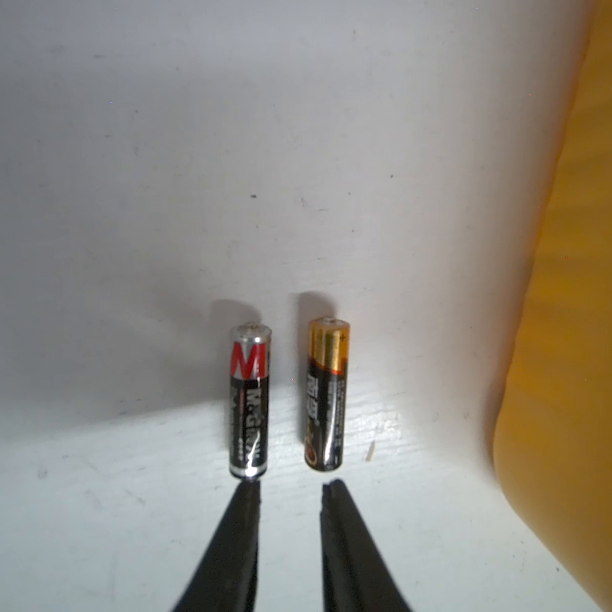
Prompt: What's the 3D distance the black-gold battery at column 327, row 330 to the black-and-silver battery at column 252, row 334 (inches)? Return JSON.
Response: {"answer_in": 0.9}

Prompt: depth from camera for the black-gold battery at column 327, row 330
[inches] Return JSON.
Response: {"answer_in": 4.4}

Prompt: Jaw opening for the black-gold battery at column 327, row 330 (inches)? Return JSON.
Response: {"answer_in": 0.5}

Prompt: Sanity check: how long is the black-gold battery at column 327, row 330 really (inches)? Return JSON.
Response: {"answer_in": 2.0}

